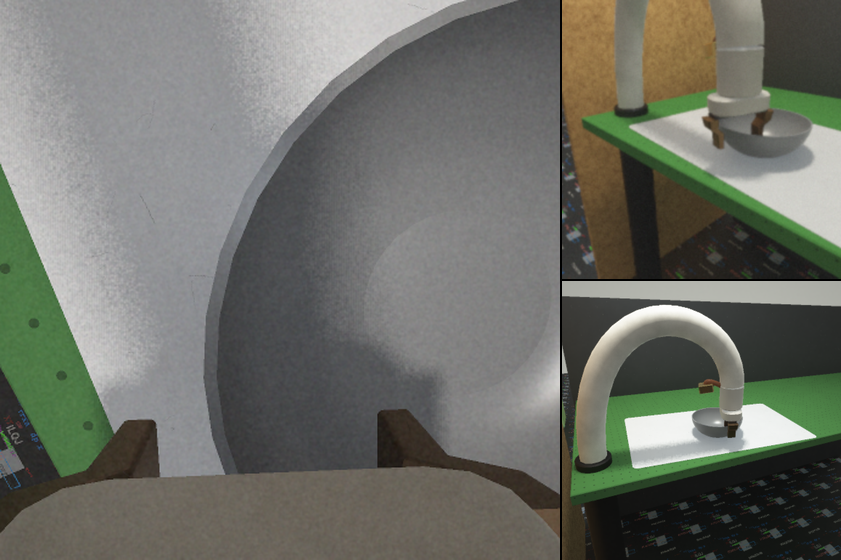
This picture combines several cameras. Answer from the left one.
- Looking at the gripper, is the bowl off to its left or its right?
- Right.
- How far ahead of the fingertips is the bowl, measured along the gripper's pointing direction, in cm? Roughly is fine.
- Close to 4 centimeters.
